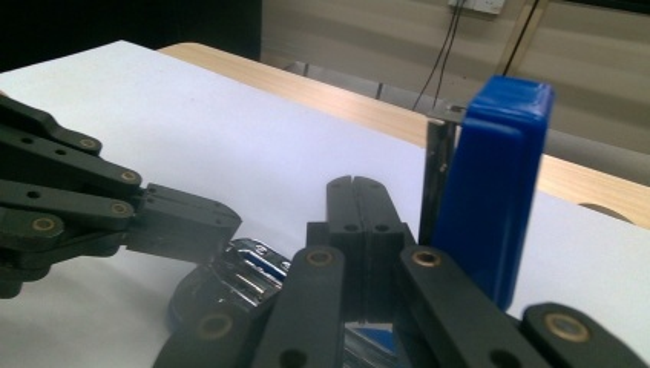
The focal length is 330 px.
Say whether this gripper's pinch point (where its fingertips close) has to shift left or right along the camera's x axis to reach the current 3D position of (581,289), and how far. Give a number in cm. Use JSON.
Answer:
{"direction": "right", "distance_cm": 13.7}

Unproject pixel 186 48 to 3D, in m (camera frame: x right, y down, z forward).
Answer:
(-0.197, -0.195, 0.473)

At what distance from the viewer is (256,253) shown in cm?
16.5

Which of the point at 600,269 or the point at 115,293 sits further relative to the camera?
the point at 600,269

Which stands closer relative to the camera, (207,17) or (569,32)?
(207,17)

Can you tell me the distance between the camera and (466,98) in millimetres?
1304

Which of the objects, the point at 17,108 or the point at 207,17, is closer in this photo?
the point at 17,108

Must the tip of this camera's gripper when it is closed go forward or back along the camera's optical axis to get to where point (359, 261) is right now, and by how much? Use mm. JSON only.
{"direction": "back", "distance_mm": 41}

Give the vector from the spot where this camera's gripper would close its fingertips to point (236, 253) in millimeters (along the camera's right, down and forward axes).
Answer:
(-51, 25, 49)

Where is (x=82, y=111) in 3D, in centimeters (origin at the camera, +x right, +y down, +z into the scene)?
(-21.0, -6.4, 28.7)

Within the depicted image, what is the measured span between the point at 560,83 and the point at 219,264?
1374 millimetres

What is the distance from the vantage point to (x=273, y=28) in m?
1.473

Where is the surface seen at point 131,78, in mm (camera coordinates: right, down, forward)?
(-197, -108, 338)

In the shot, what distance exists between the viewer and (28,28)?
0.602 metres

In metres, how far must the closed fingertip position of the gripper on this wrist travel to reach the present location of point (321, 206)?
0.109

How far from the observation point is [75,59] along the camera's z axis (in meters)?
0.366

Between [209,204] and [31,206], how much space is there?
0.059 meters

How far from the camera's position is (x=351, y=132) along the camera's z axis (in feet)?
0.963

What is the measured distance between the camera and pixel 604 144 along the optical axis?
1193 mm

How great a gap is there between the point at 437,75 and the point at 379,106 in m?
1.032

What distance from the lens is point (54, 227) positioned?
9.5 cm

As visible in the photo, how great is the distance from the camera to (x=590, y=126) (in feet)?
3.841

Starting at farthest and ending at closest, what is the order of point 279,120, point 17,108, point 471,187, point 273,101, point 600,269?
point 273,101
point 279,120
point 600,269
point 17,108
point 471,187

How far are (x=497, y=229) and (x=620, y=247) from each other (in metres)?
0.218

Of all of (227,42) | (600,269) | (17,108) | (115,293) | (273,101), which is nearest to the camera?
(17,108)

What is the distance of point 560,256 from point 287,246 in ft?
0.550

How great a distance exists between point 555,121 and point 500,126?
1.433 metres
